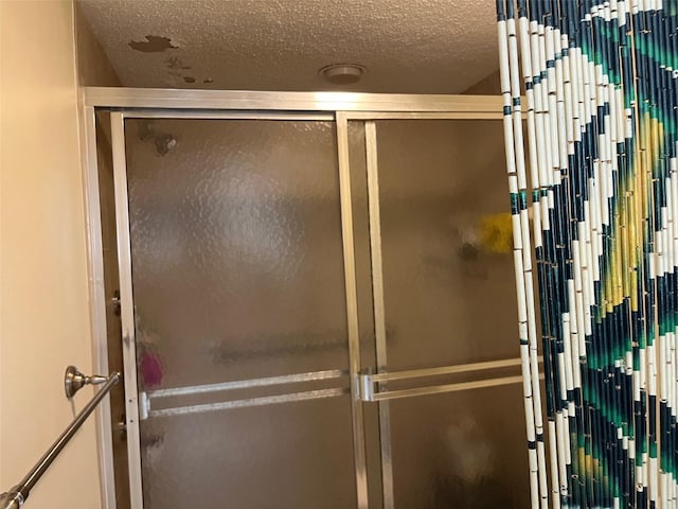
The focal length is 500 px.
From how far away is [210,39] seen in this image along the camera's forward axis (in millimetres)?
1601

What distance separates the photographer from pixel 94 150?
1.34 metres

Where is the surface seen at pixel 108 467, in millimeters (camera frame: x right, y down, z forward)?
(-621, 572, 1340)

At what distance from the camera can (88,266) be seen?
1303mm

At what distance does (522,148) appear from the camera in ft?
3.04

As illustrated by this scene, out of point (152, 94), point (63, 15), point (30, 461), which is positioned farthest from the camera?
point (152, 94)

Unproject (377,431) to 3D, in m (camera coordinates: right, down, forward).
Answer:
(0.12, 0.56, 1.58)

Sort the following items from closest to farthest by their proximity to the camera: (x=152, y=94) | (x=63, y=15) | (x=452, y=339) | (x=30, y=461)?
(x=30, y=461), (x=63, y=15), (x=152, y=94), (x=452, y=339)

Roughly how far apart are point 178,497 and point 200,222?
0.81 metres

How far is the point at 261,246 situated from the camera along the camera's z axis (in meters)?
1.48

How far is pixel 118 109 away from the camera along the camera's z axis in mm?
1385

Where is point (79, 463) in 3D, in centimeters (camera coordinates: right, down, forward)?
(-60, 49, 116)

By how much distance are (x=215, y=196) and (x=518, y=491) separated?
1430 millimetres

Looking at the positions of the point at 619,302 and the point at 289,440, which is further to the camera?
the point at 289,440

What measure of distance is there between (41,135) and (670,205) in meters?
1.25

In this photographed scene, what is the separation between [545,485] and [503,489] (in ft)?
2.92

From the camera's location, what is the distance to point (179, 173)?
4.68 feet

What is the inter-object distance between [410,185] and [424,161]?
3.5 inches

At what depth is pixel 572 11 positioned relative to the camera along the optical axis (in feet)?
3.08

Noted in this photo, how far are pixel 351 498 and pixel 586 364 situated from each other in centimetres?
94

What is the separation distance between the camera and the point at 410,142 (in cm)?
158

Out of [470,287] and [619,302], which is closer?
[619,302]

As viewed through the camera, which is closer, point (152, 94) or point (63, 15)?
point (63, 15)
